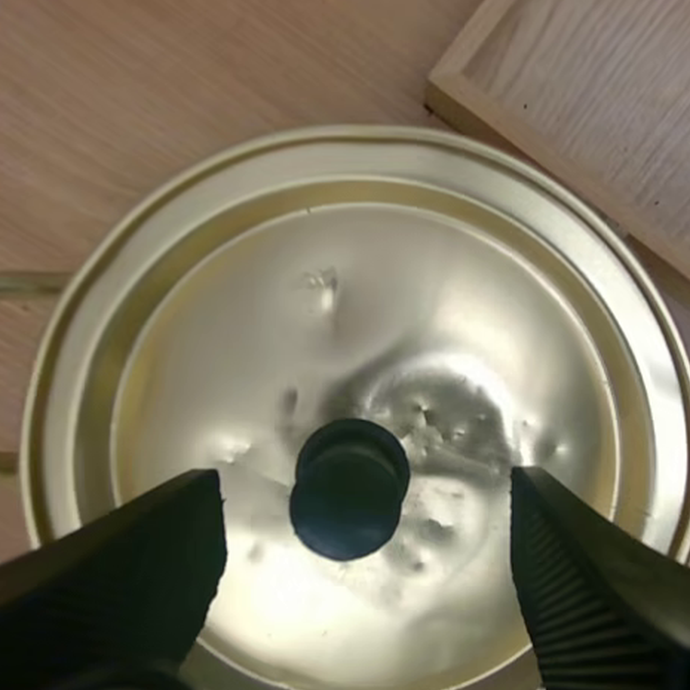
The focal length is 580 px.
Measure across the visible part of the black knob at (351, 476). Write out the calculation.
Actual span ≈ 3.3 cm
Endpoints: (335, 559), (363, 420)
Span in pixels = √((363 − 335)² + (559 − 420)²) = 142 px
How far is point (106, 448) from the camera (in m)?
0.144
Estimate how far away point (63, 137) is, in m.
0.207
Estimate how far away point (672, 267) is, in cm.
19.2
